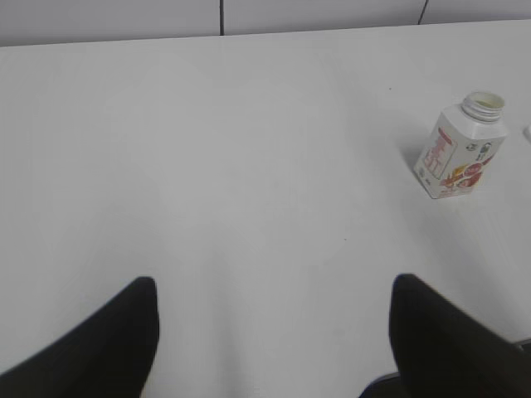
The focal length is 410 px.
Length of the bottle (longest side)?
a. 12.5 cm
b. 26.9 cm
a.
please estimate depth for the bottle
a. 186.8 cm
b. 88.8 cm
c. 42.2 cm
c.
